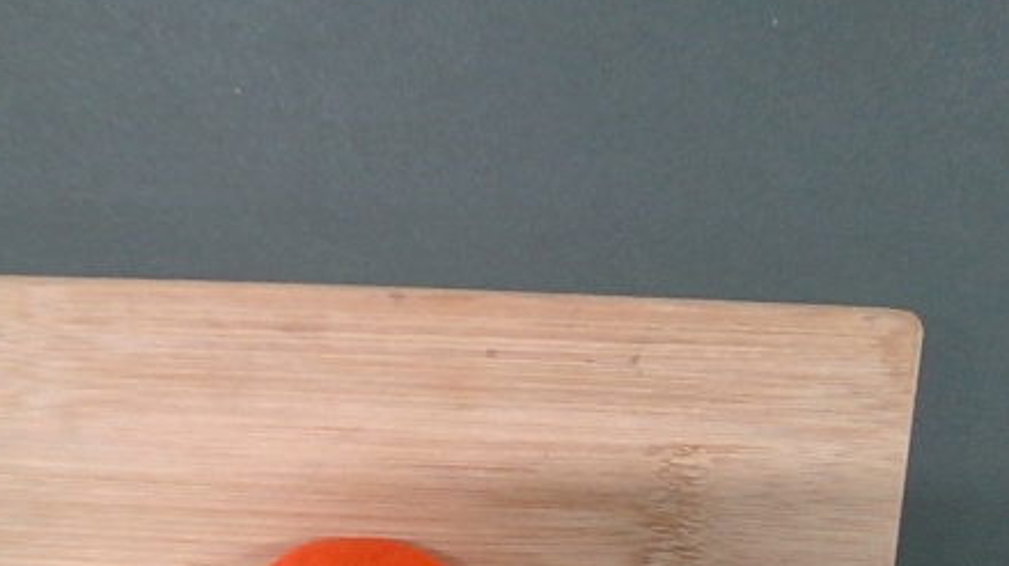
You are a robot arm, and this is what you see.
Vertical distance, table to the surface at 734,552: 1.5 cm
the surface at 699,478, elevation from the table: 1.5 cm
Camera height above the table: 23.4 cm
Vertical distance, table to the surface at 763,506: 1.5 cm
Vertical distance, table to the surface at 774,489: 1.5 cm
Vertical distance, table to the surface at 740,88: 0.0 cm
